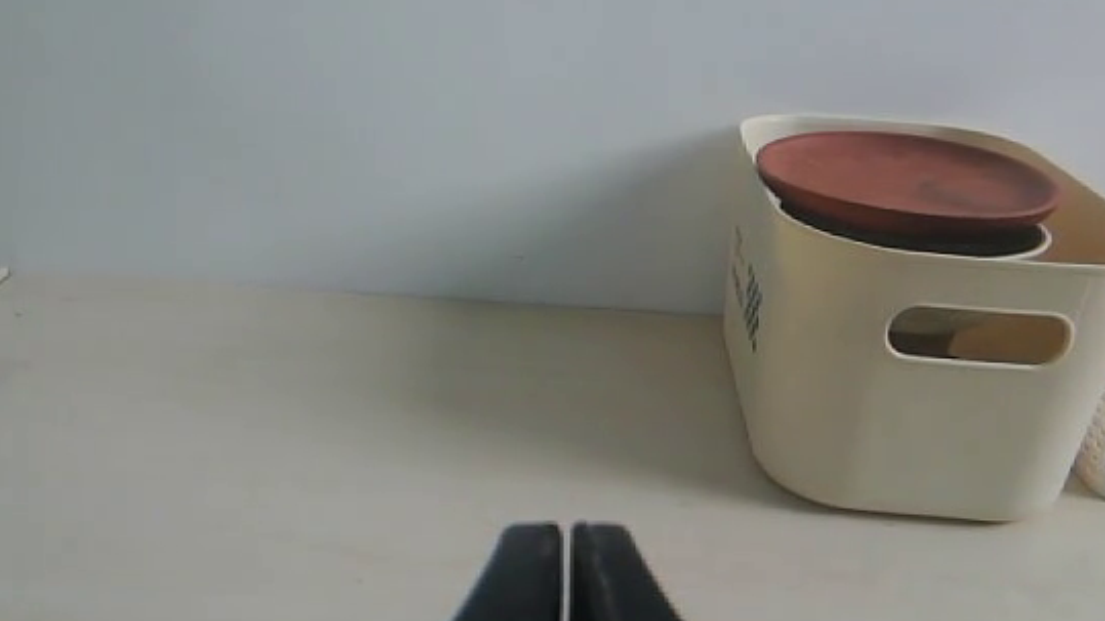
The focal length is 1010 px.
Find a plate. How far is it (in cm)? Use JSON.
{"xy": [909, 179], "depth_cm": 50.0}
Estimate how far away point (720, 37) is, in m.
0.574
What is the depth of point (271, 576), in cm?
42.1
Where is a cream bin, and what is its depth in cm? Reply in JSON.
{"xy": [939, 371], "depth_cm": 44.7}
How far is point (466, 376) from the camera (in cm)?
58.3
